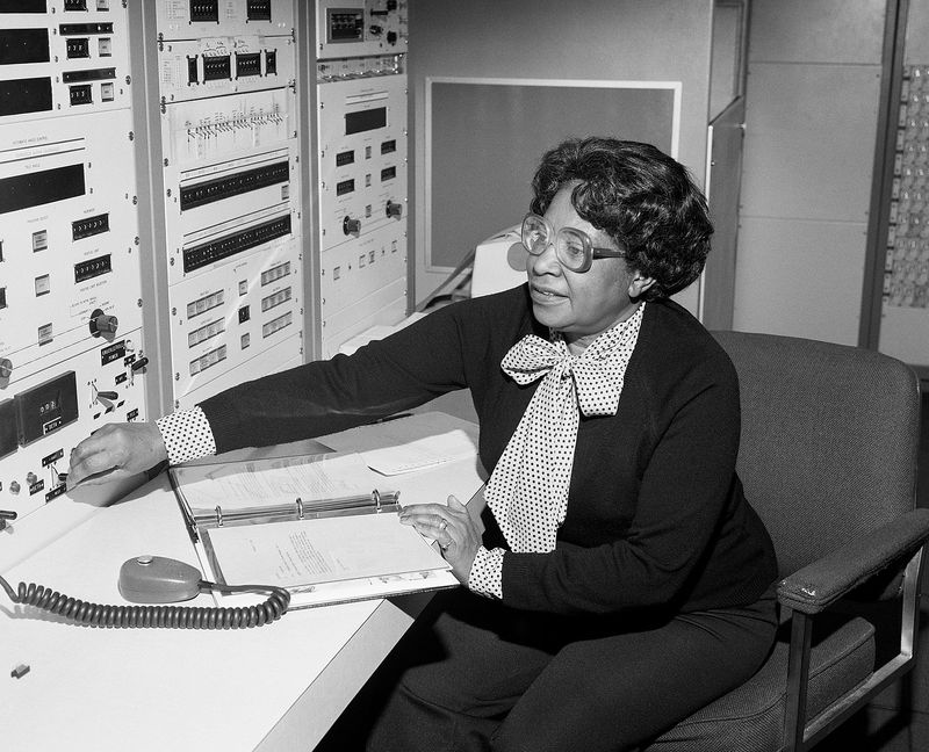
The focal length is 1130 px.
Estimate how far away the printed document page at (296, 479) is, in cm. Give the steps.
Endpoints: (182, 495), (384, 478)
Physical size ≈ 30.1 cm
Size in the image = √((384 − 182)² + (495 − 478)²) = 203 px
Depth = focal length × physical size ÷ size in the image = 1130 × 30.1 ÷ 203 = 167.6 cm
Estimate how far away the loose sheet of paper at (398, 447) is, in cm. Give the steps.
Endpoints: (336, 451), (470, 422)
Physical size ≈ 23.3 cm
Size in the image = √((470 − 336)² + (451 − 422)²) = 137 px
Depth = focal length × physical size ÷ size in the image = 1130 × 23.3 ÷ 137 = 192.2 cm
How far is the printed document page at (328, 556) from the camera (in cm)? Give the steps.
Endpoints: (216, 562), (428, 543)
Physical size ≈ 27.1 cm
Size in the image = √((428 − 216)² + (562 − 543)²) = 213 px
Depth = focal length × physical size ÷ size in the image = 1130 × 27.1 ÷ 213 = 143.8 cm
